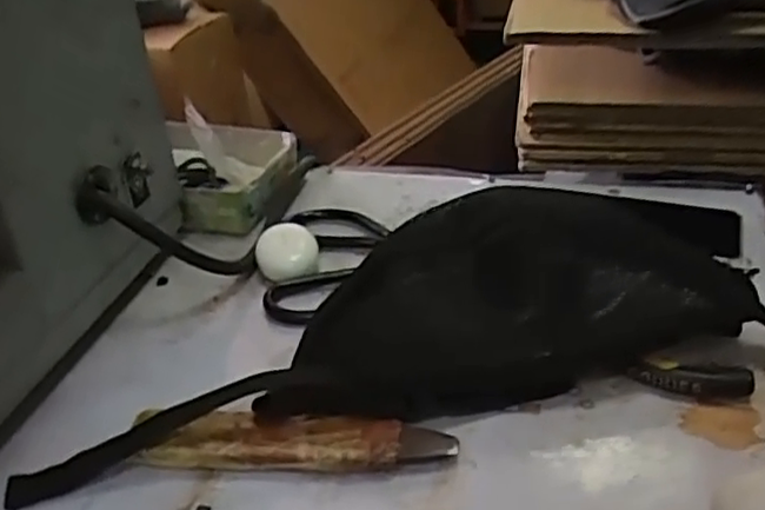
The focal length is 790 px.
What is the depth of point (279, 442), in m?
0.432
